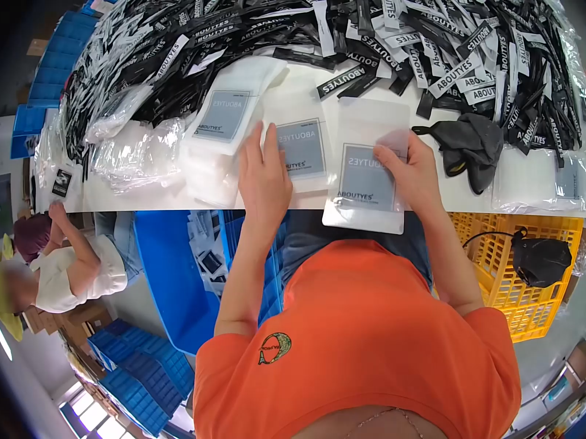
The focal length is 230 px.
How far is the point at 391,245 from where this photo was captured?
0.44m

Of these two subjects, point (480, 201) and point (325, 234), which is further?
point (325, 234)

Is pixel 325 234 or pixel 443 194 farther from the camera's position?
pixel 325 234

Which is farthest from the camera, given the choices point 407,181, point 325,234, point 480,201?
point 325,234

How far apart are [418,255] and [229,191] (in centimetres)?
41.3

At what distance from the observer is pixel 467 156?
0.29 m

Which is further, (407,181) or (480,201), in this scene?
(480,201)

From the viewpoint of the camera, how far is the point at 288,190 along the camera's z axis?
345mm

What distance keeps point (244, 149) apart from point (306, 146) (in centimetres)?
11.2

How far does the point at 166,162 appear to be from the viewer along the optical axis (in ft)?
1.35

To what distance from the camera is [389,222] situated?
310mm

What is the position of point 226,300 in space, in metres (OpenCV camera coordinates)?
(-0.121, 0.144, 0.371)

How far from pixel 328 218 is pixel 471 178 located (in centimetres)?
26.8

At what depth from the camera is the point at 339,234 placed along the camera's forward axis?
51.3 cm

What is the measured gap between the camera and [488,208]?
303 millimetres

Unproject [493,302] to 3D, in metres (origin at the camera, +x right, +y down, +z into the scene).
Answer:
(0.527, 0.227, 0.389)

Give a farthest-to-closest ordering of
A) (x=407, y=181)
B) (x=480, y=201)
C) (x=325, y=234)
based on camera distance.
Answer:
(x=325, y=234) → (x=480, y=201) → (x=407, y=181)

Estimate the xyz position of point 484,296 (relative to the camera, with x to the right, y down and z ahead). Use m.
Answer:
(0.528, 0.220, 0.430)

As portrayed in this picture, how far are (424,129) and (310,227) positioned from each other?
33.3 cm

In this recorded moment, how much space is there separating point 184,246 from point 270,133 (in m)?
0.81

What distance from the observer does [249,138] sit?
0.33m

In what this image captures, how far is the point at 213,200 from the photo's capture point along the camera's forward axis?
1.432 ft

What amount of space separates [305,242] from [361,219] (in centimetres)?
23.5
